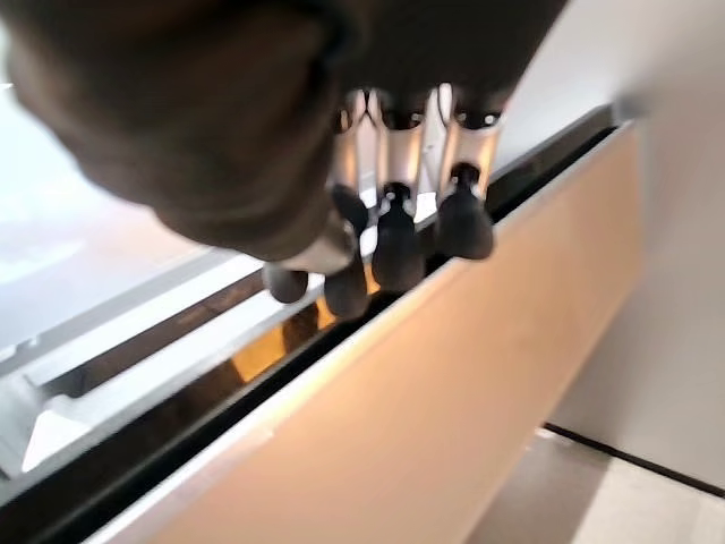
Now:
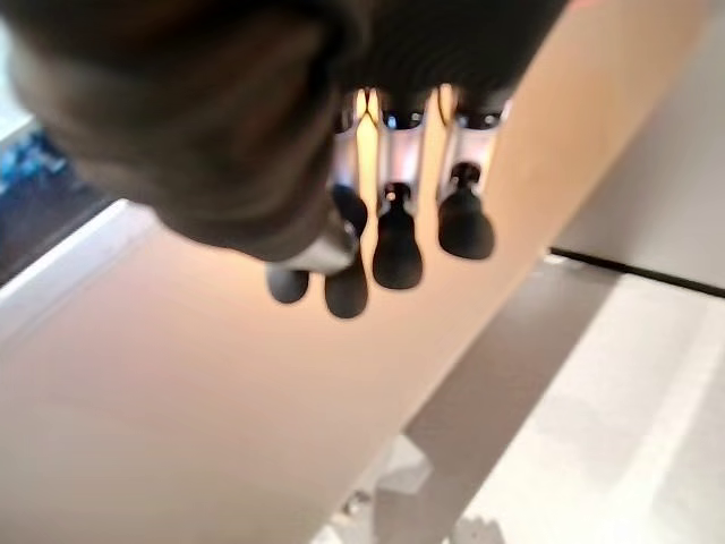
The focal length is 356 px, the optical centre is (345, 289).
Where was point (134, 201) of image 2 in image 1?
on the gripper
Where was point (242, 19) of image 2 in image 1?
on the gripper
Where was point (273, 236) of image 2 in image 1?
on the gripper
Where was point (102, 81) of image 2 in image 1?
on the gripper
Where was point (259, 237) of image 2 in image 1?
on the gripper
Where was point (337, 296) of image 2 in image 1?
on the gripper
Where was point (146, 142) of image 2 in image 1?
on the gripper
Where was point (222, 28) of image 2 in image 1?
on the gripper
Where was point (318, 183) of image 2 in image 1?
on the gripper
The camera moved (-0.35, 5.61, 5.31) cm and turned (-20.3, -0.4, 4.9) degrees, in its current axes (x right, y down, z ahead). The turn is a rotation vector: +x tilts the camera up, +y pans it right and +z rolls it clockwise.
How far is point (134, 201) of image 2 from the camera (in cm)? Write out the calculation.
Match in image 1: it moves with the camera, so can't triangulate
Estimated depth ≈ 5.8 cm
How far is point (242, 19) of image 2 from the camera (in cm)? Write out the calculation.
Match in image 1: it moves with the camera, so can't triangulate
Estimated depth ≈ 3.8 cm
